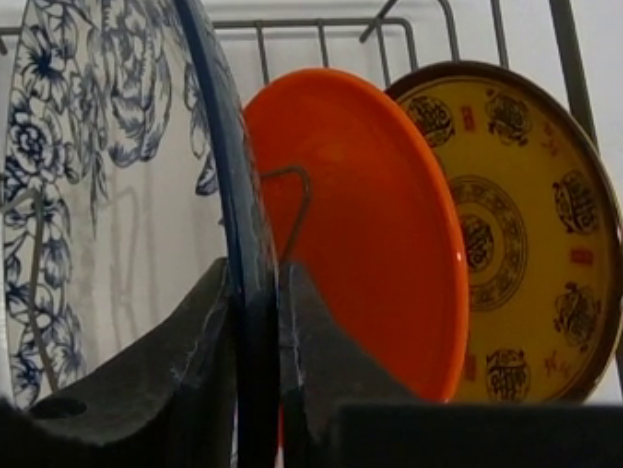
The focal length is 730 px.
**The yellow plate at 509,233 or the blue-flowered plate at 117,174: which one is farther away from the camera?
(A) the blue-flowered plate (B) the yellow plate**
B

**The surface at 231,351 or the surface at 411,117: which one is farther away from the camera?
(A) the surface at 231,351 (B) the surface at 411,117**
B

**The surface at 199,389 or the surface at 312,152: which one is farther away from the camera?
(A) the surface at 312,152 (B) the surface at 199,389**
A

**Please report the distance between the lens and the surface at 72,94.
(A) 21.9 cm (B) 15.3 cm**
A

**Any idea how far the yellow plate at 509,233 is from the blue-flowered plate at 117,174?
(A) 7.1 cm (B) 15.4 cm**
B

